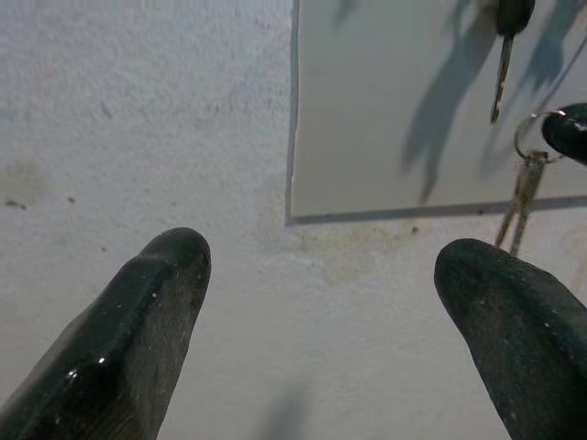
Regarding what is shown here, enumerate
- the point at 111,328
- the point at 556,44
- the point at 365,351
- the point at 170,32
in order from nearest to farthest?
1. the point at 111,328
2. the point at 170,32
3. the point at 556,44
4. the point at 365,351

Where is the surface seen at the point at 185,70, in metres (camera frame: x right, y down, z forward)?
(-0.057, -0.075, 0.187)

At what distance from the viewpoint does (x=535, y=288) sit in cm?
7.1

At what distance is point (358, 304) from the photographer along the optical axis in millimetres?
284

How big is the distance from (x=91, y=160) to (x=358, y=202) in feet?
0.513

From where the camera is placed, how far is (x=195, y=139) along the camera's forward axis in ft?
0.667

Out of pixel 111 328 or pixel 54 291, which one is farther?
pixel 54 291

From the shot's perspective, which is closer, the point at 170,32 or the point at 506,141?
the point at 170,32

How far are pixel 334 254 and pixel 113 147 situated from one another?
15.0 centimetres

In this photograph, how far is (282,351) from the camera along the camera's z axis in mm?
287

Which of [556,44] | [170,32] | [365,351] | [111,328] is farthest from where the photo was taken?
[365,351]

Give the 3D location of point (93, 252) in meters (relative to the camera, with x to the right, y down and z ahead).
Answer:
(-0.121, 0.019, 0.218)

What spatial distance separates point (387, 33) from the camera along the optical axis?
198 mm

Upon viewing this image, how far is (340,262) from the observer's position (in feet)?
0.860

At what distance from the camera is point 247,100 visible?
0.200m

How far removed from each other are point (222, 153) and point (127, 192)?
57mm

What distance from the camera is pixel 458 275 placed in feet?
0.306

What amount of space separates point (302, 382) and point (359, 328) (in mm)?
67

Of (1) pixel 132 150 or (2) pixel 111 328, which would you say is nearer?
(2) pixel 111 328

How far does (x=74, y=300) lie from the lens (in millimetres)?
229

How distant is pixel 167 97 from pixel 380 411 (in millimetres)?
320

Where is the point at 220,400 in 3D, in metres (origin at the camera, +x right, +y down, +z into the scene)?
(-0.062, 0.142, 0.294)

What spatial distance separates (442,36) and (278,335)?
22.1 cm
